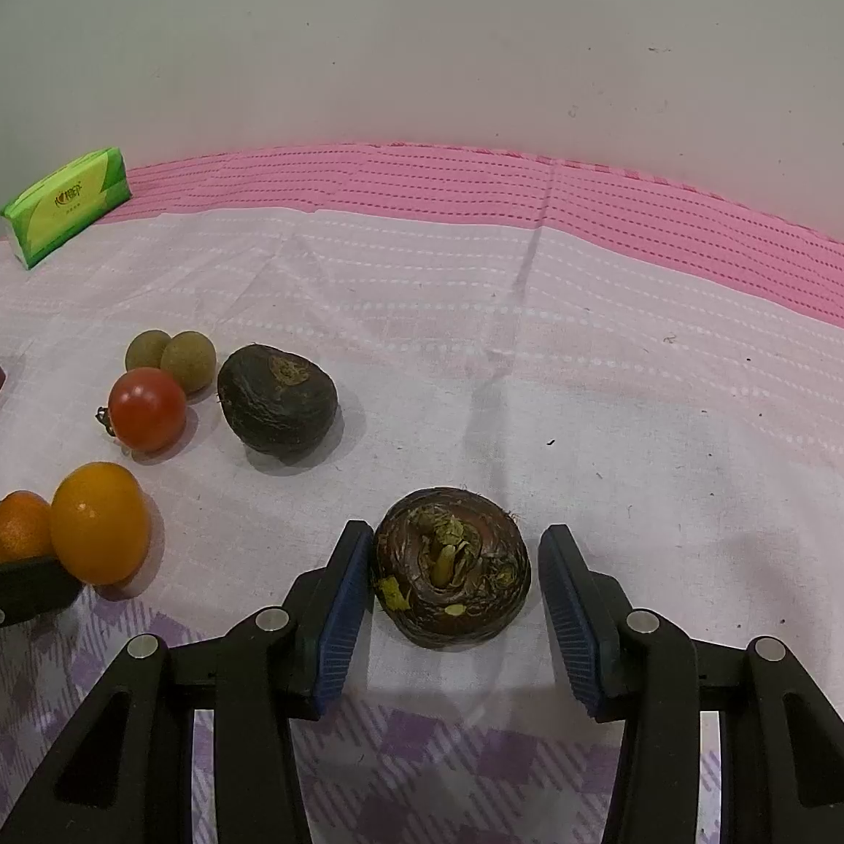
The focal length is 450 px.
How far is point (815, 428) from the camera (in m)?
0.157
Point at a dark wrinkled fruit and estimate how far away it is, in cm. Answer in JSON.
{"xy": [451, 564], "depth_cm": 9.8}
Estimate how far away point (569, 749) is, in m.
0.088
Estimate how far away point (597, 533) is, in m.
0.127
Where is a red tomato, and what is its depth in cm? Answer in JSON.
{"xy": [146, 400], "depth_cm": 12.9}
